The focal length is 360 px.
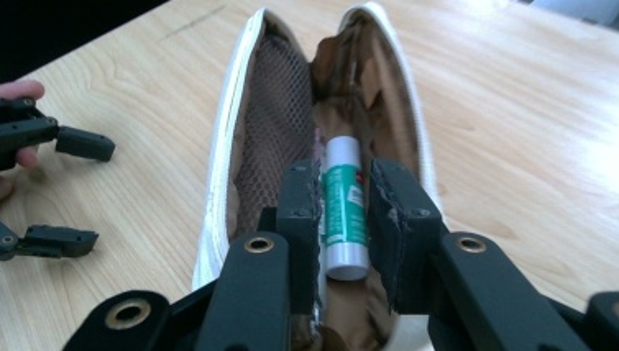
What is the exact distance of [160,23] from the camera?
0.43 metres

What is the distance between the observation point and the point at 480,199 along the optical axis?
0.789 feet

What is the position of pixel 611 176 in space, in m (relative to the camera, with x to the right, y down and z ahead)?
(0.206, 0.001, 0.238)

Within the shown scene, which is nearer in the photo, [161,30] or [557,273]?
[557,273]

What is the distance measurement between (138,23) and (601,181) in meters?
0.49

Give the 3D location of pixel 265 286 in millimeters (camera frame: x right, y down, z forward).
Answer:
(-7, 18, 60)

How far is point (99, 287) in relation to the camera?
23.9cm

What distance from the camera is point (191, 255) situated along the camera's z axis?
9.63 inches

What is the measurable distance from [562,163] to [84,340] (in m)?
0.29

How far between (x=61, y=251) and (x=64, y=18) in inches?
22.25

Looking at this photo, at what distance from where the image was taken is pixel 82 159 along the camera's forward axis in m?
0.31

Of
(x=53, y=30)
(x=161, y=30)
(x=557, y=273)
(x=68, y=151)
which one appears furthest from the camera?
(x=53, y=30)

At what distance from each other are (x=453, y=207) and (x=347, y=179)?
3.00 inches

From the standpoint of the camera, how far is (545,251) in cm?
21.5

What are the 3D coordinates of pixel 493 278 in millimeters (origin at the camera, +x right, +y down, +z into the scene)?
(32, 18, 61)

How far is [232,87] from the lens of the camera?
0.16 meters

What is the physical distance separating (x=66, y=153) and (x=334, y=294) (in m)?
0.24

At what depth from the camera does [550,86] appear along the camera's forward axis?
29.2 cm

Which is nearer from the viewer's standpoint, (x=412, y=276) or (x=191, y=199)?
(x=412, y=276)

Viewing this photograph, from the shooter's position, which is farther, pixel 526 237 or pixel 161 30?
pixel 161 30

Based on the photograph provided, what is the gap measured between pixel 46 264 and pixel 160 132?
131 millimetres

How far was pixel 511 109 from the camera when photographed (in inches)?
11.14

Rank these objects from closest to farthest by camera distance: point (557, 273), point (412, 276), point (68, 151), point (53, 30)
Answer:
point (412, 276)
point (557, 273)
point (68, 151)
point (53, 30)
